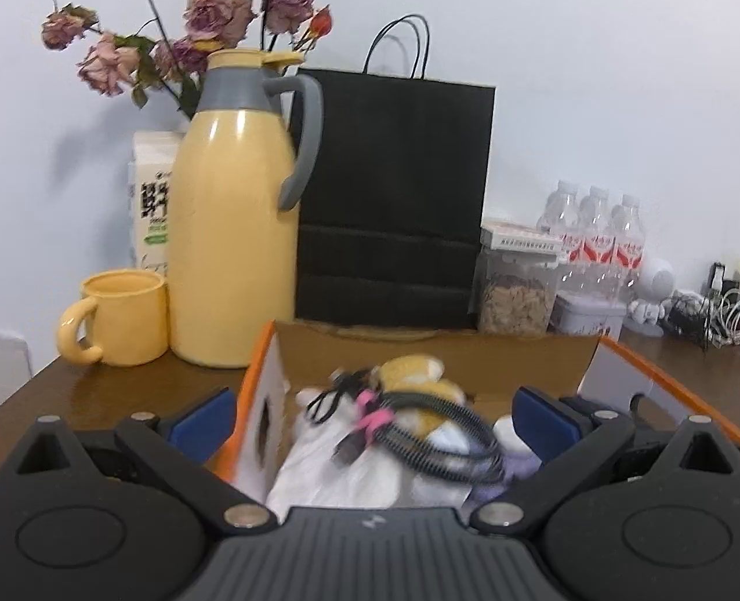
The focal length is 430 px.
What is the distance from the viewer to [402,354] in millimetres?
375

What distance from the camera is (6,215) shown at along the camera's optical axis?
60.1 cm

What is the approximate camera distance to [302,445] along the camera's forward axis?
0.251 metres

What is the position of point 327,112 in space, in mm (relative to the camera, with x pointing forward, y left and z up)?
(496, 52, 231)

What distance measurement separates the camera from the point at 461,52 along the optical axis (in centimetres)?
56.3

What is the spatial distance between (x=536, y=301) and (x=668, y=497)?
51.8 cm

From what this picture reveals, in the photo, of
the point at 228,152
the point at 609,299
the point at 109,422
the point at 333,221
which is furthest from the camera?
the point at 609,299

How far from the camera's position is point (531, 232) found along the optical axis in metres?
0.522

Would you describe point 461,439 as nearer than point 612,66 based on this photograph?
Yes

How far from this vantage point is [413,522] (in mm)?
60

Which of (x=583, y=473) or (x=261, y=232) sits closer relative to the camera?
(x=583, y=473)

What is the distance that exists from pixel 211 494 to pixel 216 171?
13.76 inches

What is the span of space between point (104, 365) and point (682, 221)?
3.015 feet

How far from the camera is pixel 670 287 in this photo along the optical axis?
61.3 cm

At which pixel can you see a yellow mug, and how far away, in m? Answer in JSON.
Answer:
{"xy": [126, 315], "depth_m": 0.371}

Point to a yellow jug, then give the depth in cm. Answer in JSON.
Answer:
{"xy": [232, 243], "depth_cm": 38.1}

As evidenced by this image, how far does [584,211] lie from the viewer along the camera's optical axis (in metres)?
0.625

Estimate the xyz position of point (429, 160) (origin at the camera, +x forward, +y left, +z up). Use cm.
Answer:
(50.7, -7.2, 17.1)

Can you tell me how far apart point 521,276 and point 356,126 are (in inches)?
11.18

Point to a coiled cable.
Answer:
(429,434)
